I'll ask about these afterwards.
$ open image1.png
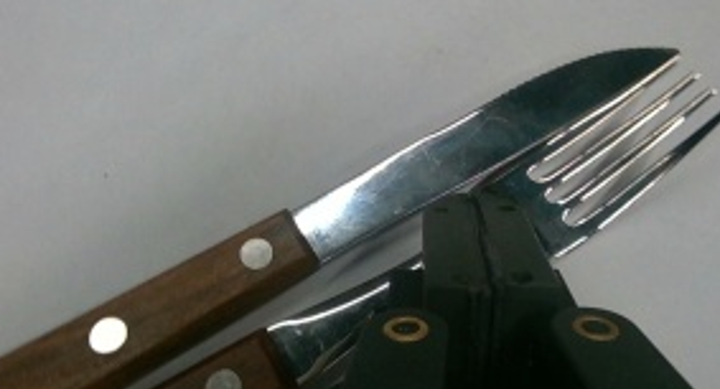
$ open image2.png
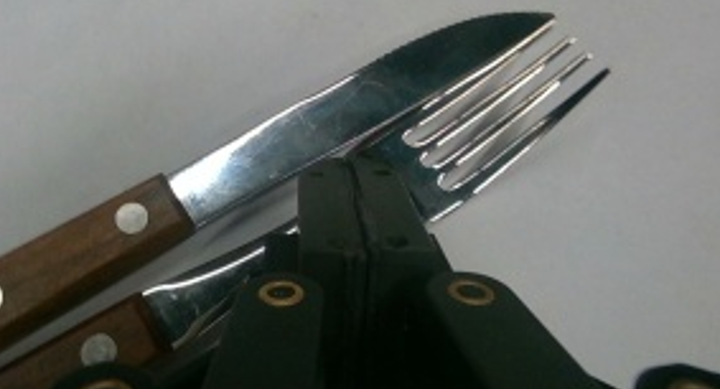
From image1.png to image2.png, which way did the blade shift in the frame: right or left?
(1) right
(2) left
2
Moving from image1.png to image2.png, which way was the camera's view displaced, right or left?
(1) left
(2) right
2
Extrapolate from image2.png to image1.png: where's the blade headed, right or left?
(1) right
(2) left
1
